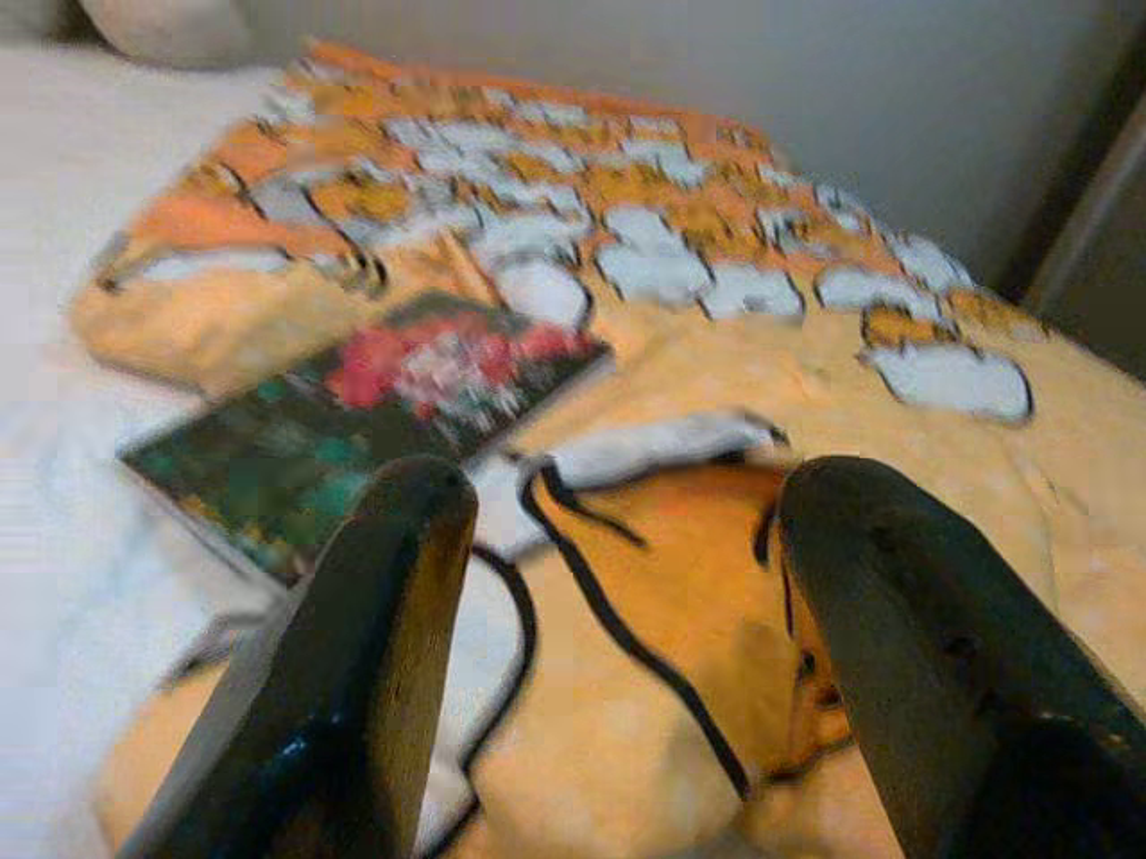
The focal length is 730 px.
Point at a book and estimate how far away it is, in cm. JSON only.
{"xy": [264, 473], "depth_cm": 31.4}
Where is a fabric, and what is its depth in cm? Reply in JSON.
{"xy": [641, 707], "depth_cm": 21.1}
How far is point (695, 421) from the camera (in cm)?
26.6
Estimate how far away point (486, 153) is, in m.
0.853
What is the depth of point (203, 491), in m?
0.307
